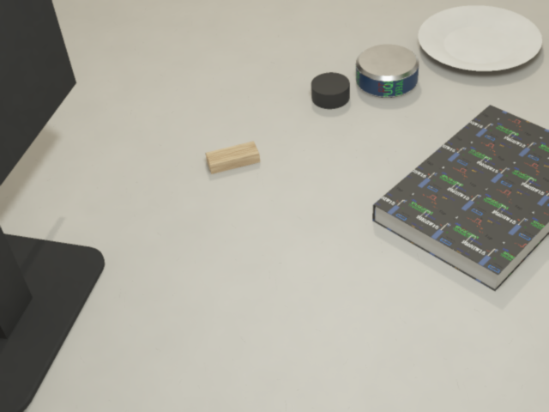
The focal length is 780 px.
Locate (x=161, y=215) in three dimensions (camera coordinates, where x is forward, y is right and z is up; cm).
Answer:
(91.8, -13.3, -1.2)

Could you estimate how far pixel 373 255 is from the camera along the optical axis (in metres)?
0.85

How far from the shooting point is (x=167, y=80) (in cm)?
111.8

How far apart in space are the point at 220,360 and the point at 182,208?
0.737ft

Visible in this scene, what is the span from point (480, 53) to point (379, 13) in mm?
186

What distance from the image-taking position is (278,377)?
746 millimetres

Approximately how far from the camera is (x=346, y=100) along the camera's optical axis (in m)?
1.04

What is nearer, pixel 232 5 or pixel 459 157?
pixel 459 157

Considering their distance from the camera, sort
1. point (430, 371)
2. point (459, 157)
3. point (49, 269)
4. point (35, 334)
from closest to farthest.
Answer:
point (430, 371) → point (35, 334) → point (49, 269) → point (459, 157)

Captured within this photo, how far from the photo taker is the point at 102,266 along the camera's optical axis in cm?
85.6

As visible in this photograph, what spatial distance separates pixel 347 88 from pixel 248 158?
0.578 feet

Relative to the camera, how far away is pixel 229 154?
96.5cm

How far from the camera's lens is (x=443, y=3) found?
121.6 cm

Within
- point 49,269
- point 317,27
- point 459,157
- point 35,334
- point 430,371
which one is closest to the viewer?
point 430,371

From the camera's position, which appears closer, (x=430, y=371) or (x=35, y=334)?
(x=430, y=371)

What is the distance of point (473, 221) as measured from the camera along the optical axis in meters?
0.84

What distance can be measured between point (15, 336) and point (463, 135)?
55.8cm

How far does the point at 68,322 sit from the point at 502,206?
47.8 centimetres

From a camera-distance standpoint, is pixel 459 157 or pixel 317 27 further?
pixel 317 27

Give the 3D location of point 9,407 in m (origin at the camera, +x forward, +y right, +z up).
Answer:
(0.732, -0.248, -0.188)

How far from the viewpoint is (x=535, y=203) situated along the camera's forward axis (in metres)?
0.85

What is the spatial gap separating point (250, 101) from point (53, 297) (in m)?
0.39

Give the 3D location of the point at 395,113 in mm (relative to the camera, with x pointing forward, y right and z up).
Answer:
(1025, 159, 121)
